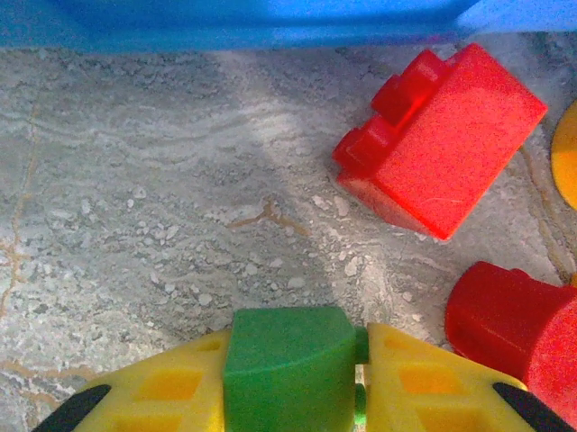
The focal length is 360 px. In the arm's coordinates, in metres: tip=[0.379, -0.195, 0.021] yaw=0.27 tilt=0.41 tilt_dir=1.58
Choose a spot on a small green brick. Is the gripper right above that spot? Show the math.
Small green brick: at (288, 355)
Going straight down, the gripper lands at: (297, 349)
Gap right in the image ≈ -0.004 m
Gap up in the image ≈ 0.008 m
Image right, in the arm's axes = (cos(yaw), sin(yaw)) = (cos(0.27), sin(0.27)) = (0.964, 0.267)
Image up, in the arm's axes = (-sin(yaw), cos(yaw)) = (-0.267, 0.964)
Move = gap right × image right + gap up × image up = -0.004 × (0.964, 0.267) + 0.008 × (-0.267, 0.964) = (-0.006, 0.007) m
Goal = tip + move = (0.379, -0.195) + (-0.006, 0.007) = (0.373, -0.188) m
Distance to move = √((-0.006)² + 0.007²) = 0.009 m
Lined up (within 0.02 m)? 0.009 < 0.02, so yes
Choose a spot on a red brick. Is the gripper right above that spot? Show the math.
Red brick: at (442, 139)
Going straight down, the gripper lands at: (297, 349)
Gap right in the image ≈ 0.023 m
Gap up in the image ≈ 0.051 m
Image right, in the arm's axes = (cos(yaw), sin(yaw)) = (cos(0.27), sin(0.27)) = (0.964, 0.267)
Image up, in the arm's axes = (-sin(yaw), cos(yaw)) = (-0.267, 0.964)
Move = gap right × image right + gap up × image up = 0.023 × (0.964, 0.267) + 0.051 × (-0.267, 0.964) = (0.009, 0.055) m
Goal = tip + move = (0.379, -0.195) + (0.009, 0.055) = (0.388, -0.140) m
Distance to move = √(0.009² + 0.055²) = 0.056 m
Lined up (within 0.02 m)? 0.056 ≥ 0.02, so no
